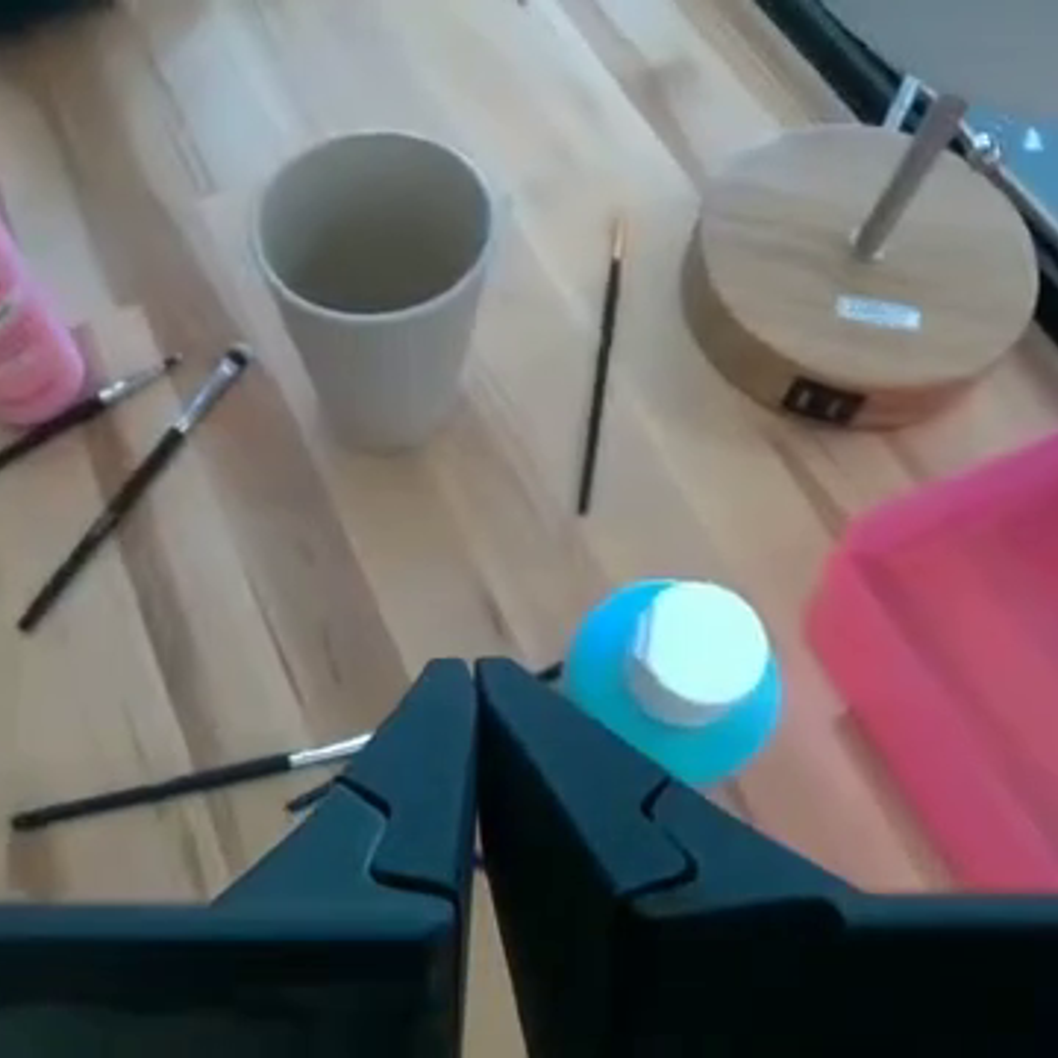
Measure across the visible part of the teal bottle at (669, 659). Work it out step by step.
Actual size ≈ 4.9 cm
Edges: (594, 606), (774, 734)
Size in the image = √((774 − 594)² + (734 − 606)²) = 221 px
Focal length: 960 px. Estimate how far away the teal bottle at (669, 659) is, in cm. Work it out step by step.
Distance = focal length × actual size / size in the image = 960 × 4.9 / 221 = 21.3 cm
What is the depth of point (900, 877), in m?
0.332
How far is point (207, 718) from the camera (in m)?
0.364
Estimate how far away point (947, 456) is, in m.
0.396
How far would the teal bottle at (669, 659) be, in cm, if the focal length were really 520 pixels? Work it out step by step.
Distance = focal length × actual size / size in the image = 520 × 4.9 / 221 = 11.5 cm
